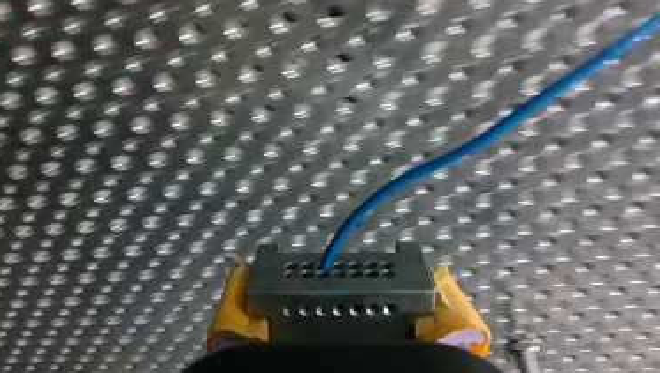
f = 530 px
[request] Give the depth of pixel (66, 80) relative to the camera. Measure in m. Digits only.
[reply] 0.246
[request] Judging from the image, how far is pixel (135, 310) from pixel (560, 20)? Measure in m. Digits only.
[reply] 0.290
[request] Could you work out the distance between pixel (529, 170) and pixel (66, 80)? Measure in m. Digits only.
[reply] 0.218
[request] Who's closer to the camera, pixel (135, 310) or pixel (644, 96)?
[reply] pixel (644, 96)
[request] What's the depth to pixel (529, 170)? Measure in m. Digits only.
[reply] 0.251
